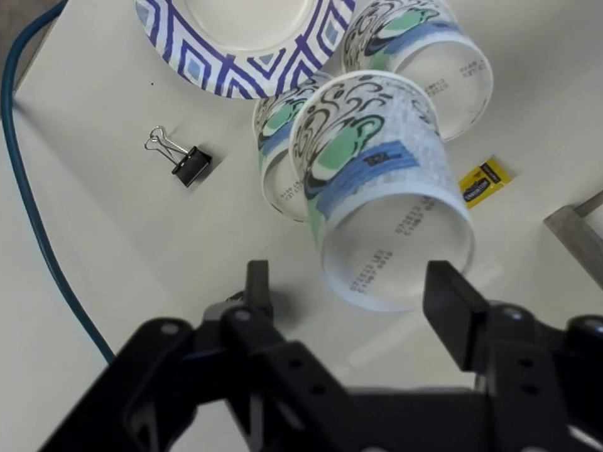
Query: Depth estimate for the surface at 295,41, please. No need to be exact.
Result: 348 mm
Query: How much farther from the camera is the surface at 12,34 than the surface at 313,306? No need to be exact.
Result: 631 mm
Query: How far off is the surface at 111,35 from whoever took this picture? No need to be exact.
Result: 350 mm
